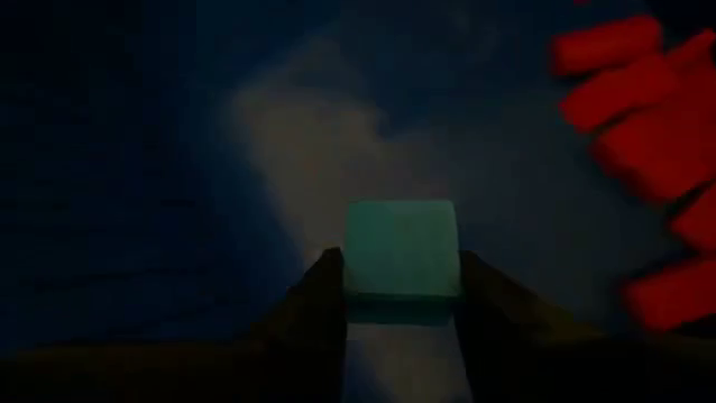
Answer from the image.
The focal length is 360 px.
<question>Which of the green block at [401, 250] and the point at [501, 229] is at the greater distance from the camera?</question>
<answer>The point at [501, 229]</answer>
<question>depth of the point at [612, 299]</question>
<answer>25.7 cm</answer>
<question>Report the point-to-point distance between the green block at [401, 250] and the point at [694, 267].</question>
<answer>24.3 cm</answer>
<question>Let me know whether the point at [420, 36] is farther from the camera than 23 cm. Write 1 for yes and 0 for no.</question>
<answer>1</answer>
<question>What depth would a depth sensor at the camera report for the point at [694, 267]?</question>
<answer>22.7 cm</answer>
